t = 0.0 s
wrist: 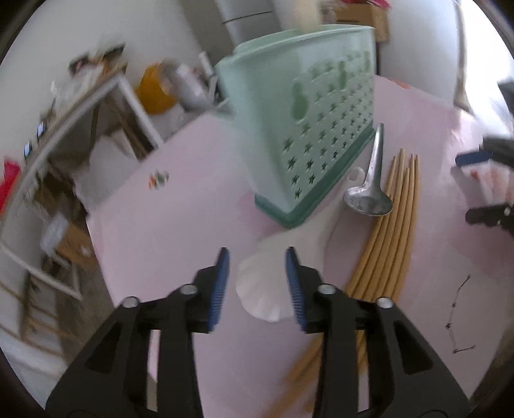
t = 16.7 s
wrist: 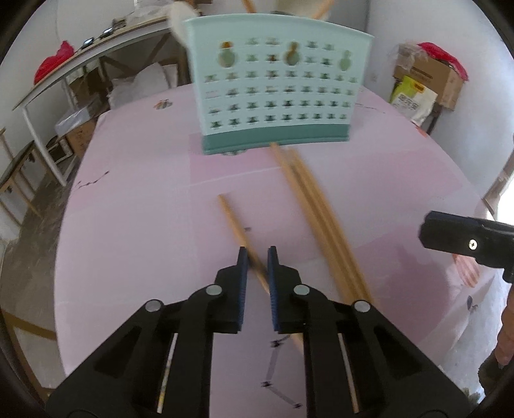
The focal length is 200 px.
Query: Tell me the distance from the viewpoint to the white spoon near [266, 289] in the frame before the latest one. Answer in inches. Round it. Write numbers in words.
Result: six inches
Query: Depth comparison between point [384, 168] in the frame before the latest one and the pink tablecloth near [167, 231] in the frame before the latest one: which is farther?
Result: the pink tablecloth near [167, 231] in the frame before the latest one
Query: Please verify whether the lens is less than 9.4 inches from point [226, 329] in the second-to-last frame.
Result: yes
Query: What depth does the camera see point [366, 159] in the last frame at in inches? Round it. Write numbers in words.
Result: eight inches
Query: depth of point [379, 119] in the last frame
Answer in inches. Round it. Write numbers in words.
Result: eleven inches
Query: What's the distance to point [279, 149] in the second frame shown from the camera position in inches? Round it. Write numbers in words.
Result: eight inches
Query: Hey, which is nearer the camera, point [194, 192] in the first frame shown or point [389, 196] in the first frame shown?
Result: point [389, 196] in the first frame shown
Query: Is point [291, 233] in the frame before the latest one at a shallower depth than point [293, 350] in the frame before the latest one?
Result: no
